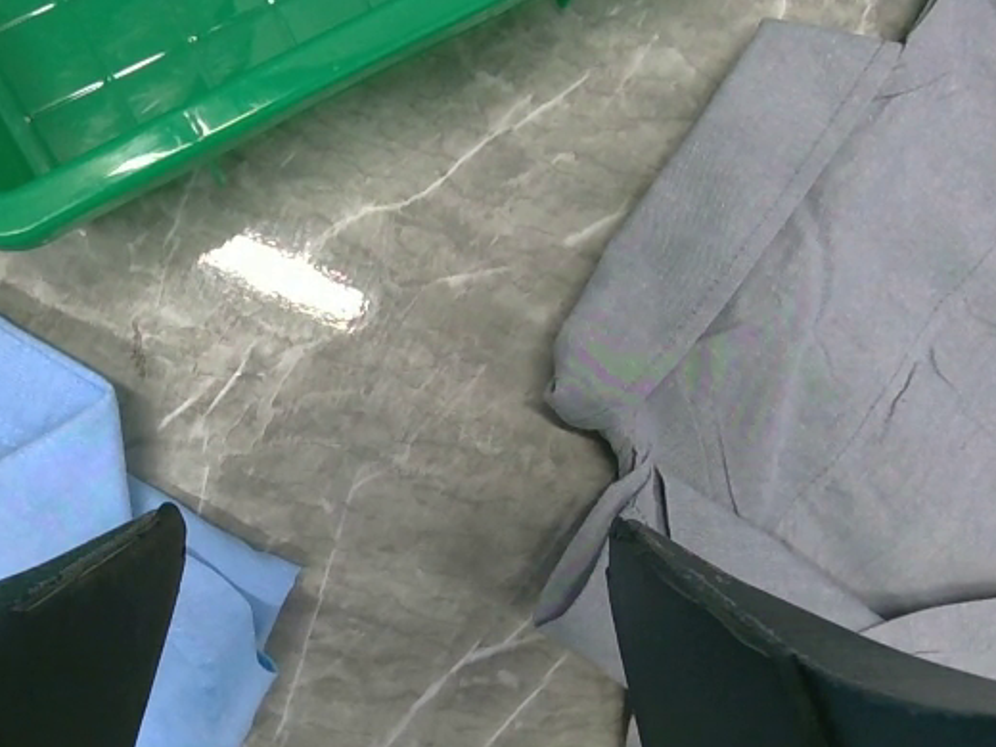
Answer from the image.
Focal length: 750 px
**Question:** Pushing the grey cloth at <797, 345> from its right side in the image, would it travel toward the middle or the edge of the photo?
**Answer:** the middle

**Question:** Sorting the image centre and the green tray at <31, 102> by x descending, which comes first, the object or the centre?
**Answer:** the centre

